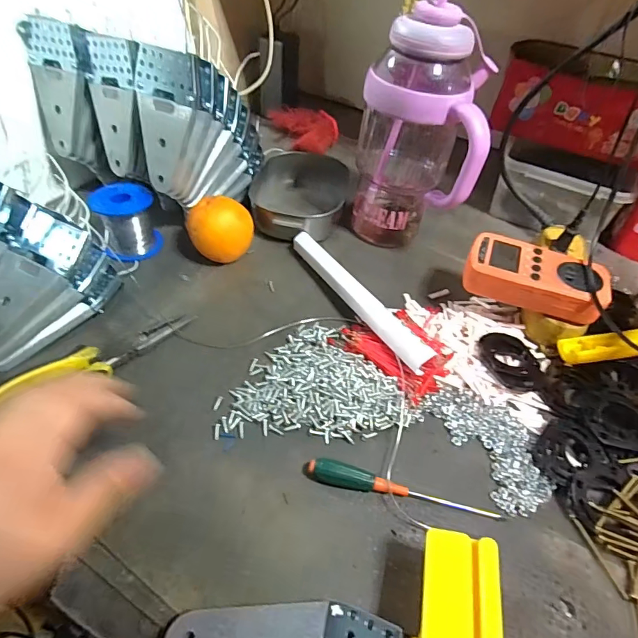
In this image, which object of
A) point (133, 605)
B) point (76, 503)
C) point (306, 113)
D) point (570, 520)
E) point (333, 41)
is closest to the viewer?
point (76, 503)

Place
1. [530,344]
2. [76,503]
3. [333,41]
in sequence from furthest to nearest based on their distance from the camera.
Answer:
[333,41] → [530,344] → [76,503]

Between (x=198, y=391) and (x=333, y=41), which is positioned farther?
(x=333, y=41)

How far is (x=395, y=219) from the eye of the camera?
19.93 inches

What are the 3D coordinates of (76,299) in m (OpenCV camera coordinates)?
(-0.226, -0.018, 0.398)

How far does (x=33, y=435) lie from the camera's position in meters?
0.23

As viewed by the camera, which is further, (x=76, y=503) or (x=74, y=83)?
(x=74, y=83)

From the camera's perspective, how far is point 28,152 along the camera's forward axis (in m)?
0.51

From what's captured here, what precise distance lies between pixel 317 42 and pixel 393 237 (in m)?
0.51

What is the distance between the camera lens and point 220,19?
2.141ft

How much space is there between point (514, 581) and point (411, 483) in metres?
0.09

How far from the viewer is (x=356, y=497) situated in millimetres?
328

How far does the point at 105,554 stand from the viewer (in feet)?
0.95

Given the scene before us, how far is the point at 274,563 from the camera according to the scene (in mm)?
294

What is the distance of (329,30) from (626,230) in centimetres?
62.0

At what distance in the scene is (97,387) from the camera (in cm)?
25.9

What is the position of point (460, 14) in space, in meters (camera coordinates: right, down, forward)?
(0.130, -0.281, 0.395)

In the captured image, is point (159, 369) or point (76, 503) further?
point (159, 369)

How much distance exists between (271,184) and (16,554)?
0.51 m

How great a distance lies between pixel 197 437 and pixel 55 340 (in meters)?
0.18

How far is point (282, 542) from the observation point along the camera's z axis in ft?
0.99

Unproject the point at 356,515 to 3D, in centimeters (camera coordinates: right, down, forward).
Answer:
(2.8, 14.6, 31.9)

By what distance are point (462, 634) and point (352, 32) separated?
0.90 m
